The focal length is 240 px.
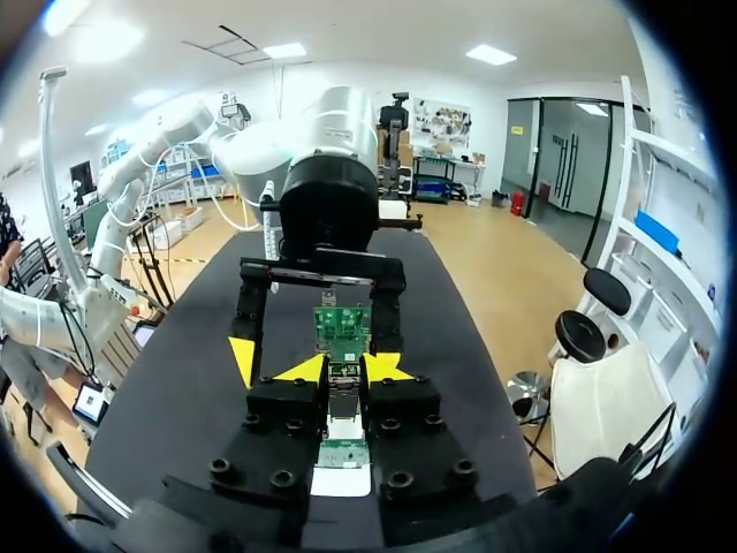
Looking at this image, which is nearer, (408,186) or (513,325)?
(513,325)

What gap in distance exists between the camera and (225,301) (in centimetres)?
49.3

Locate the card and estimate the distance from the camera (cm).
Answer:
(343, 328), 28.3 cm

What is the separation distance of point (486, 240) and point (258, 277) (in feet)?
9.748

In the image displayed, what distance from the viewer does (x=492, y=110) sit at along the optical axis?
3.355m

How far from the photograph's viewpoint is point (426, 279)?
22.80 inches

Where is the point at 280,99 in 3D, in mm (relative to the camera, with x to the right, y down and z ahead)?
(-1249, -2902, 3286)

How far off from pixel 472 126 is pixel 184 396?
16.429 feet

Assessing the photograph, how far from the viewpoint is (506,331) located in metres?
1.394

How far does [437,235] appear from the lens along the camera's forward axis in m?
2.670

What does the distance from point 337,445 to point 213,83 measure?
523.6 centimetres

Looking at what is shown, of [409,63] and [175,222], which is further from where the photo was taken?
[409,63]

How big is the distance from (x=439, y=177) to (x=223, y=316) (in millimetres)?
4099

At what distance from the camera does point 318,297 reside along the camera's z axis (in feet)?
1.701

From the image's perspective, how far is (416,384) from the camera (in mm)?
89

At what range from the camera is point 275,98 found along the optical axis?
3.276 m

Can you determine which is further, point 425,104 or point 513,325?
point 425,104

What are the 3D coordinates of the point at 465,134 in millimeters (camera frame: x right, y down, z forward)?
(2064, -2486, 3632)

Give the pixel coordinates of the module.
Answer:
[343,401]
